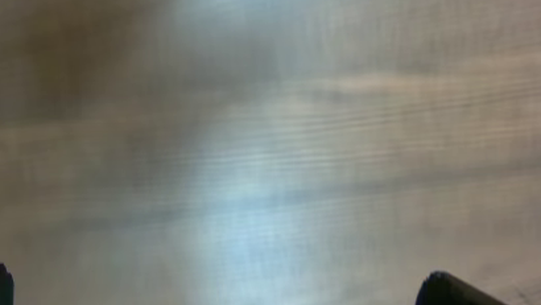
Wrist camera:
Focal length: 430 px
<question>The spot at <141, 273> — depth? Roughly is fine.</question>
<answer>Approx. 0.29 m.</answer>
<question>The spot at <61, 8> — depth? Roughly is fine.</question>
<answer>Approx. 0.21 m.</answer>
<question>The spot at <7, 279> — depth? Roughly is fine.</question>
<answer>Approx. 0.09 m.</answer>
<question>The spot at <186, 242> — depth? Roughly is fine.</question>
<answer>Approx. 0.29 m.</answer>
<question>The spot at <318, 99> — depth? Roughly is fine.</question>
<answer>Approx. 0.26 m.</answer>
